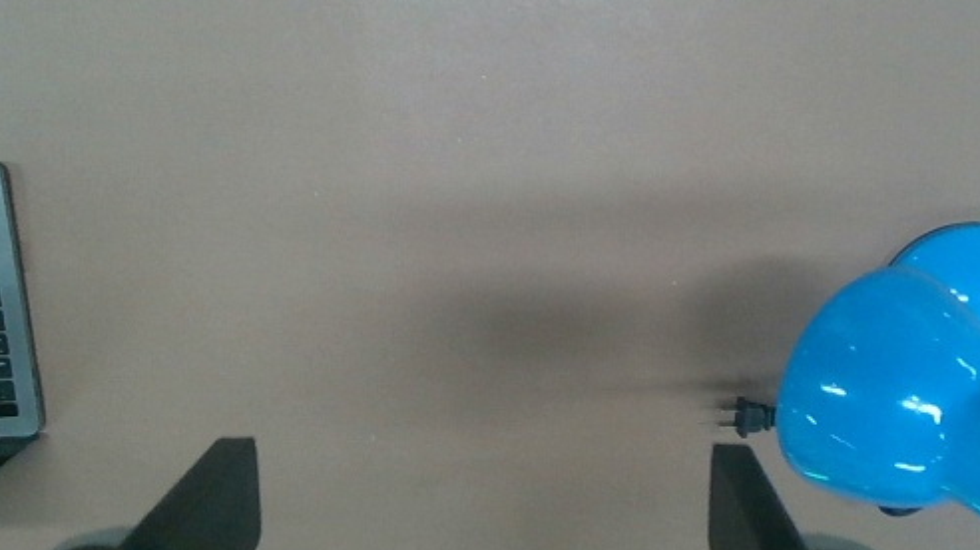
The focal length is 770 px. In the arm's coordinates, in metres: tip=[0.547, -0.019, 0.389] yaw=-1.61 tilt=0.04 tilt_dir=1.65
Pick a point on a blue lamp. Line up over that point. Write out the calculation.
Blue lamp: at (907, 411)
Going straight down, the gripper lands at: (541, 197)
Offset right in the image: about 0.160 m
Offset up in the image: about -0.058 m
Image right, in the arm's axes = (cos(yaw), sin(yaw)) = (cos(-1.61), sin(-1.61)) = (-0.039, -0.999)
Image up, in the arm's axes = (-sin(yaw), cos(yaw)) = (0.999, -0.039)
Move = offset right * image right + offset up * image up = 0.160 * (-0.039, -0.999) + (-0.058) * (0.999, -0.039) = (-0.064, -0.158) m
Goal = tip + move = (0.547, -0.019) + (-0.064, -0.158) = (0.483, -0.177) m
Length of the move = sqrt((-0.064)^2 + (-0.158)^2) = 0.170 m
Lined up to begin with (within 0.02 m)? 0.170 >= 0.02, so no
